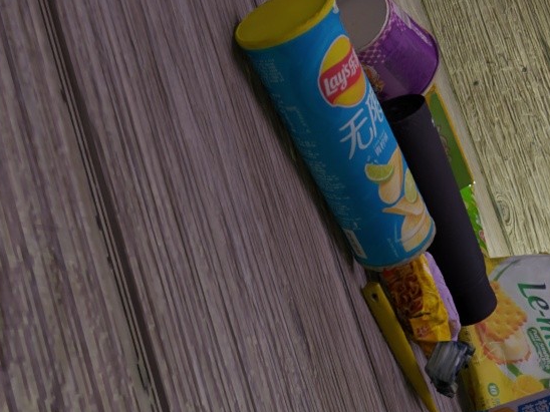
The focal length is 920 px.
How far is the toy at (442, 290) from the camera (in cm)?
88.6
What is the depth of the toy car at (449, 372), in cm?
78.0
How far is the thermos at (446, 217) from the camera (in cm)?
93.7
